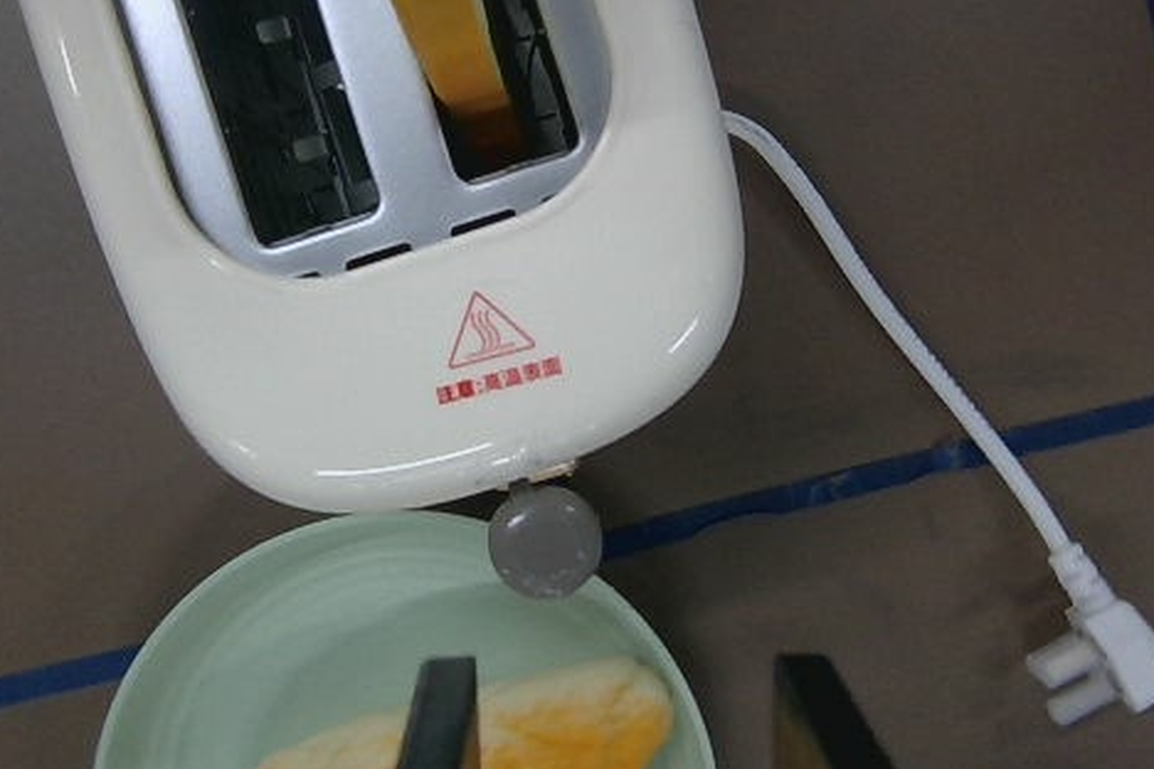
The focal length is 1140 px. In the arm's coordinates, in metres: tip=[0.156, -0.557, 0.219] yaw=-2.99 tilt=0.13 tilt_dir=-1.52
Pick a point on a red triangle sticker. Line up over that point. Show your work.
Red triangle sticker: at (489, 336)
Going straight down, the gripper lands at: (593, 600)
Error right in the picture ≈ -0.020 m
Error up in the picture ≈ 0.057 m
Picture right, in the arm's axes = (cos(yaw), sin(yaw)) = (cos(-2.99), sin(-2.99)) = (-0.989, -0.151)
Picture up, in the arm's axes = (-sin(yaw), cos(yaw)) = (0.151, -0.989)
Move = error right × picture right + error up × picture up = -0.020 × (-0.989, -0.151) + 0.057 × (0.151, -0.989) = (0.028, -0.053) m
Goal = tip + move = (0.156, -0.557) + (0.028, -0.053) = (0.184, -0.610) m
Length of the move = √(0.028² + (-0.053)²) = 0.060 m
Lined up to begin with (within 0.02 m)? 0.060 ≥ 0.02, so no
